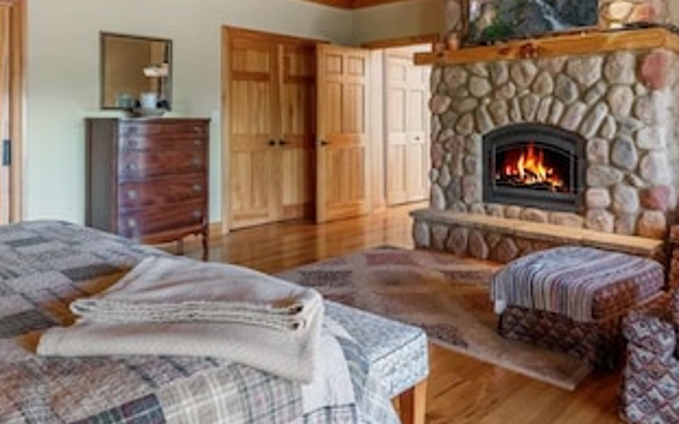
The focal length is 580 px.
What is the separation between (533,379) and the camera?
2.79 metres

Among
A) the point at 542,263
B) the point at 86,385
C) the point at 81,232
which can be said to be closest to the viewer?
the point at 86,385

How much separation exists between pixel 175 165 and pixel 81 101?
93 centimetres

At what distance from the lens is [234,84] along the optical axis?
19.3ft

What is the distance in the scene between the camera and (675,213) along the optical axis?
14.8ft

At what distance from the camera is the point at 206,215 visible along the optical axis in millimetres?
5261

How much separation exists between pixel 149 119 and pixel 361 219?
2.90 metres

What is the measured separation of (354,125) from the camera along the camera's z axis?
683 cm

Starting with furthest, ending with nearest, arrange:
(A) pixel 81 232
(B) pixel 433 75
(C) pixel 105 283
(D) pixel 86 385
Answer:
1. (B) pixel 433 75
2. (A) pixel 81 232
3. (C) pixel 105 283
4. (D) pixel 86 385

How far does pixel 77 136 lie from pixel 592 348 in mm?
4028

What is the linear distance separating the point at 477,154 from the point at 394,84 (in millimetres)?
2456

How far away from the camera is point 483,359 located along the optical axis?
2982 mm

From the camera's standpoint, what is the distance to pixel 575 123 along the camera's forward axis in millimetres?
4594

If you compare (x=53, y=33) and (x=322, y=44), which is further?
(x=322, y=44)

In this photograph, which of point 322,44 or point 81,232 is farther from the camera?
point 322,44

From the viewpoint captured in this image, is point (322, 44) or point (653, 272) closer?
point (653, 272)

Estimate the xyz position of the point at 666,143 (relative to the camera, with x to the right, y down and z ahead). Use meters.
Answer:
(2.40, -0.53, 4.35)

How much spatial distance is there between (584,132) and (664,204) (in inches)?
29.6

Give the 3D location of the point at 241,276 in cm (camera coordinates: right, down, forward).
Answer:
(-24, 15, 144)

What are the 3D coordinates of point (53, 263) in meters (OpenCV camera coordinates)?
(-0.89, 0.15, 1.82)

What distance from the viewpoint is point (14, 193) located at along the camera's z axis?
440cm

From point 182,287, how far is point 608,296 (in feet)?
6.98

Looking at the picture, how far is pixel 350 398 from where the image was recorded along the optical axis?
1238mm
